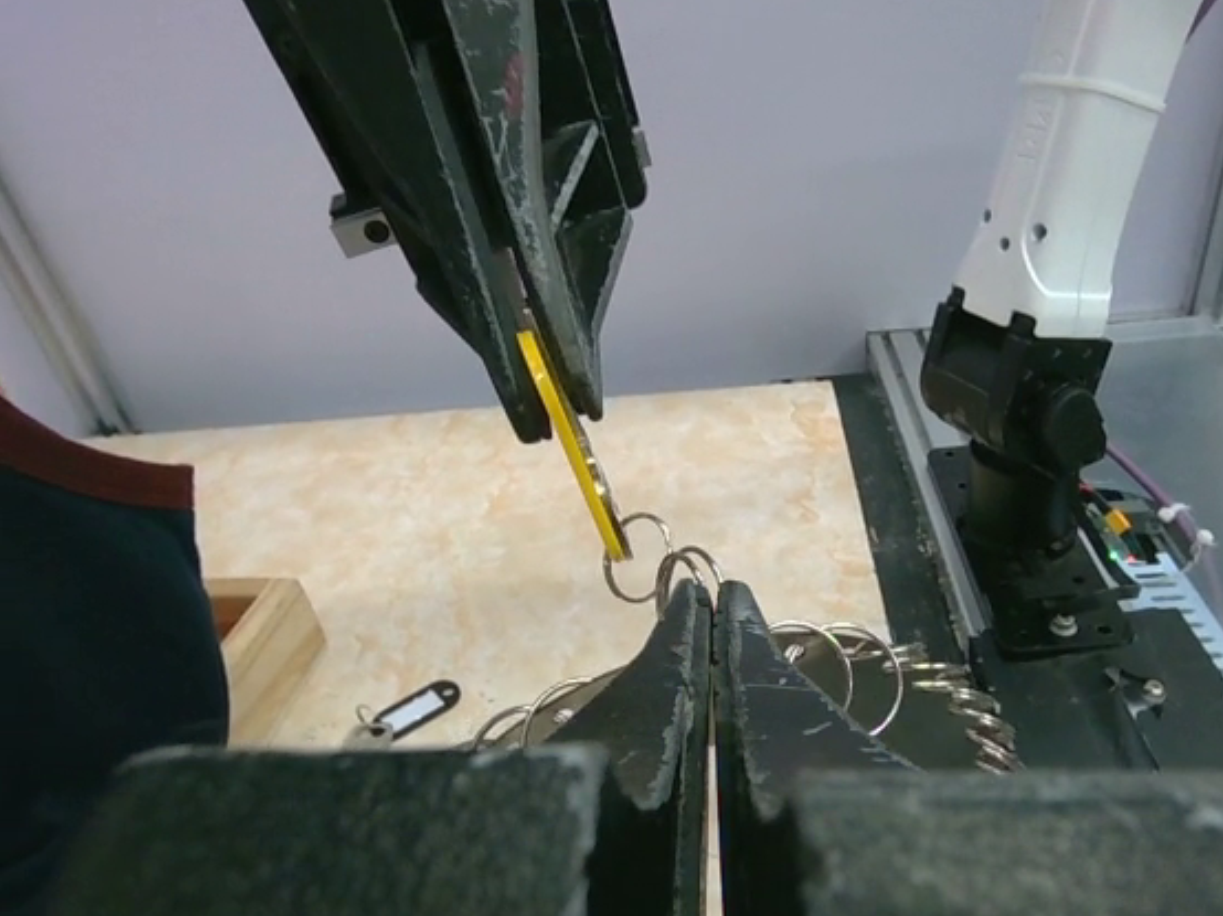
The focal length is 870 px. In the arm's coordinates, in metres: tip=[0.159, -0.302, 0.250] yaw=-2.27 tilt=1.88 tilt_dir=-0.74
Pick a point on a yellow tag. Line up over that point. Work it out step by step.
Yellow tag: at (530, 347)
Where the gripper would land: below the picture
Offset right in the picture ≈ -0.027 m
Offset up in the picture ≈ 0.026 m
Picture right, in the arm's axes = (cos(yaw), sin(yaw)) = (cos(-2.27), sin(-2.27)) = (-0.644, -0.765)
Picture up, in the arm's axes = (-sin(yaw), cos(yaw)) = (0.765, -0.644)
Move = offset right × picture right + offset up × picture up = -0.027 × (-0.644, -0.765) + 0.026 × (0.765, -0.644) = (0.037, 0.004) m
Target = tip + move = (0.159, -0.302) + (0.037, 0.004) = (0.196, -0.298) m
Length of the move = √(0.037² + 0.004²) = 0.037 m
Lined up before the move (within 0.02 m)? 0.037 ≥ 0.02, so no
